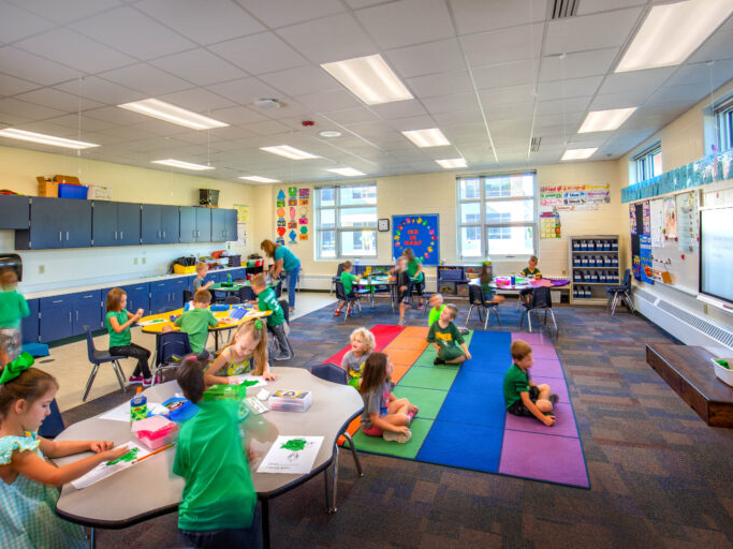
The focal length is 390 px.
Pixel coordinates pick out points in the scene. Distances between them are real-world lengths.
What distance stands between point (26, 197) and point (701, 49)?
8.84 m

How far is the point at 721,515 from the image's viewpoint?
7.25ft

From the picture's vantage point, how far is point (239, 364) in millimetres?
3682

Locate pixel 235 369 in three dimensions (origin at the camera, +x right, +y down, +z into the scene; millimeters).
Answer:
(-1140, 830, 3490)

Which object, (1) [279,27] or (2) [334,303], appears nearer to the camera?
(1) [279,27]

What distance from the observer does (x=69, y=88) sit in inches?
163

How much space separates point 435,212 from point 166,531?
9206 millimetres

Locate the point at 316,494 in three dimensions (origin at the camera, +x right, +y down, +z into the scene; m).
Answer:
(-0.33, 1.44, 2.59)

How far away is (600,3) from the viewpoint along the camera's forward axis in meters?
2.74

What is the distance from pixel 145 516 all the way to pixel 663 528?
2.59m

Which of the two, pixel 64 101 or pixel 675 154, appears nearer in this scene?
pixel 64 101

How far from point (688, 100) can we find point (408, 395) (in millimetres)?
5064

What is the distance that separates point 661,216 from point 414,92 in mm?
4691

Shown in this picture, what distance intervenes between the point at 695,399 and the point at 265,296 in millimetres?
4659

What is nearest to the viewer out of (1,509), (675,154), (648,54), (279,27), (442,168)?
(1,509)

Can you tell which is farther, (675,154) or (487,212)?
(487,212)

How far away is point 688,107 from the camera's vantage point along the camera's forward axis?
16.9 feet

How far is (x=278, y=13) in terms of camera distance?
9.30 ft

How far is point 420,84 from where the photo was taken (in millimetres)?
4206

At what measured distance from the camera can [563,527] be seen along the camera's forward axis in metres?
2.17

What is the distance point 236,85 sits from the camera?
4.16 meters

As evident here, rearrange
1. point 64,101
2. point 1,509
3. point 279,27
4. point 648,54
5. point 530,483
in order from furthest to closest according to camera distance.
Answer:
point 64,101 → point 648,54 → point 279,27 → point 530,483 → point 1,509

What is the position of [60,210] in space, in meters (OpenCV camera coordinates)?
(-5.12, -1.07, 6.80)
